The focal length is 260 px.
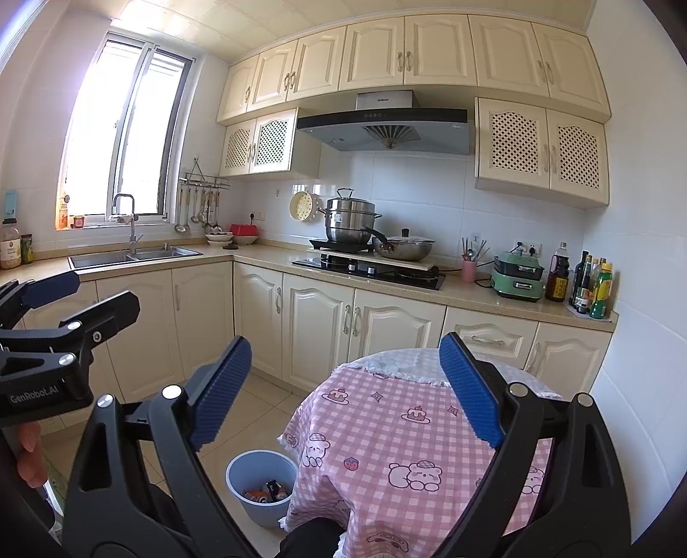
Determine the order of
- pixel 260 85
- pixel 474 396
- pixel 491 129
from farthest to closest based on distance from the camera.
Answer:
1. pixel 260 85
2. pixel 491 129
3. pixel 474 396

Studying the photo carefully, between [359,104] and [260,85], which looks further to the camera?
[260,85]

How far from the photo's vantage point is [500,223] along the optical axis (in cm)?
133.9

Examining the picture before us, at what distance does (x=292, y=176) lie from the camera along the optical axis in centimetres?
179.8

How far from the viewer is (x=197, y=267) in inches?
50.06

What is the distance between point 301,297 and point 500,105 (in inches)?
55.72

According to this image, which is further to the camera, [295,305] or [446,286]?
[295,305]

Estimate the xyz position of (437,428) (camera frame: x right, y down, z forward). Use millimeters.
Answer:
(164, 290, 384)

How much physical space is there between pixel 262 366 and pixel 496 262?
4.762 ft

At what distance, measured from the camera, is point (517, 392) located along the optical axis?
0.067 meters

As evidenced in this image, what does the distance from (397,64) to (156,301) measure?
5.609 feet

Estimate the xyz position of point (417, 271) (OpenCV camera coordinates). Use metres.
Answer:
(0.367, 0.034, 1.314)

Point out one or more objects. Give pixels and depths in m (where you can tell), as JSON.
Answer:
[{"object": "blue-grey bin", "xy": [256, 515]}, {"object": "round table", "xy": [387, 429], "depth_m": 0.385}]

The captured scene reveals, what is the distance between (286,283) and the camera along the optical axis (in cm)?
133.8

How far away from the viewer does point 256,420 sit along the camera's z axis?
1.158 m

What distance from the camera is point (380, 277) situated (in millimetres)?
1229

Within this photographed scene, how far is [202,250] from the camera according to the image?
1524 mm

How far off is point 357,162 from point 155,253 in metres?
1.438
